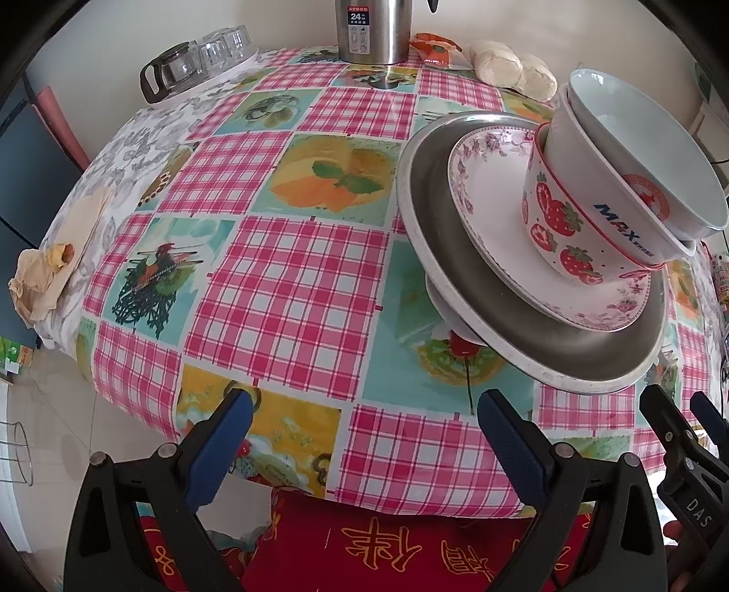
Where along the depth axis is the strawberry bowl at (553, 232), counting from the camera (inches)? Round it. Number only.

5

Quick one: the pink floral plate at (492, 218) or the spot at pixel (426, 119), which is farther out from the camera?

spot at pixel (426, 119)

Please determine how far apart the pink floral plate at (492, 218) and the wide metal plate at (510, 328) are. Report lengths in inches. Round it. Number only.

3

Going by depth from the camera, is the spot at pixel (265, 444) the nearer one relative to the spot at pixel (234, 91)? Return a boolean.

true

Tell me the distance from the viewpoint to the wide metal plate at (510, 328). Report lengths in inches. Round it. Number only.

5

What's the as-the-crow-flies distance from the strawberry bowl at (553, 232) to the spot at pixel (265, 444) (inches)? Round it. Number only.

8

